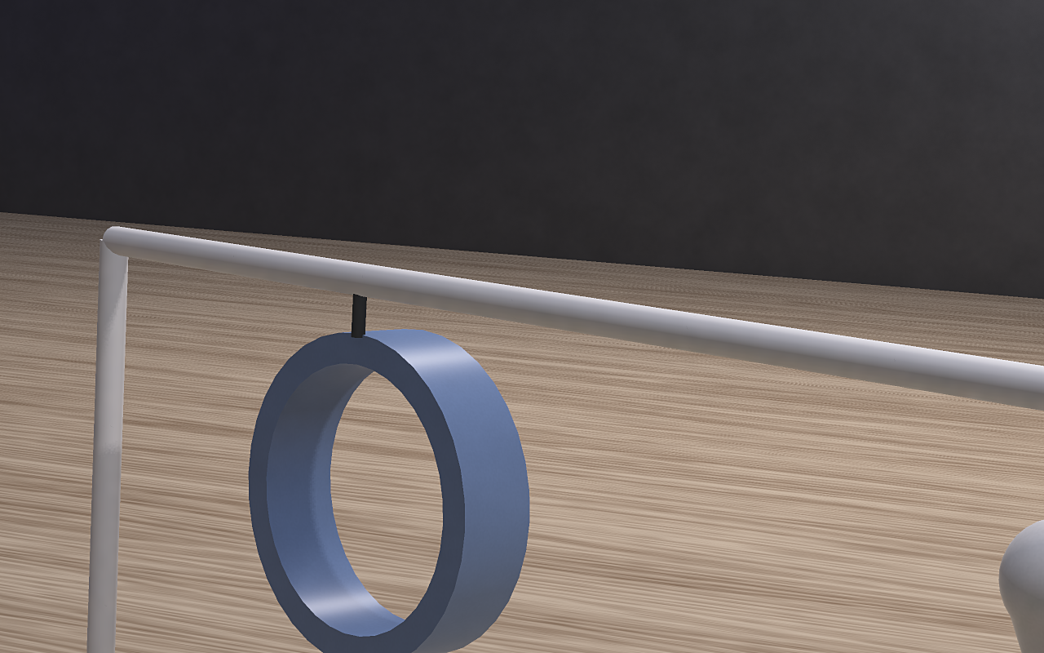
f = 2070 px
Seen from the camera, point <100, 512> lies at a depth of 0.7 m.
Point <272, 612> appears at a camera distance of 1.1 m.
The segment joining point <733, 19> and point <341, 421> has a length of 1.8 m.
